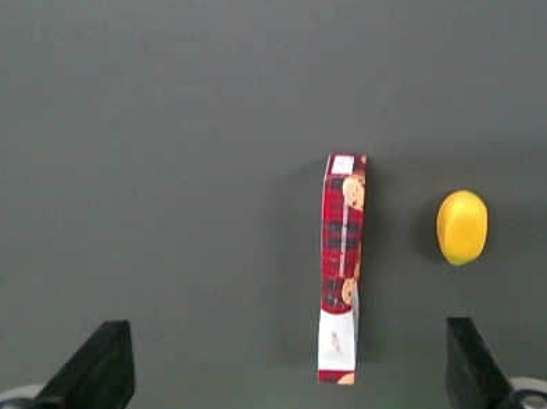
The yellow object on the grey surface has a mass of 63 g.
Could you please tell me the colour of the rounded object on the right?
Mostly yellow
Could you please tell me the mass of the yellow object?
63 g
So is the red cookie box at pixel column 343, row 266 left of the fingers, or right of them?
right
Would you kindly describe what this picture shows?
A narrow red plaid box with cookie pictures and a rounded yellow object sit on a plain grey surface, with two dark gripper fingers at the bottom corners.
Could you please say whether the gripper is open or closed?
The gripper is open.
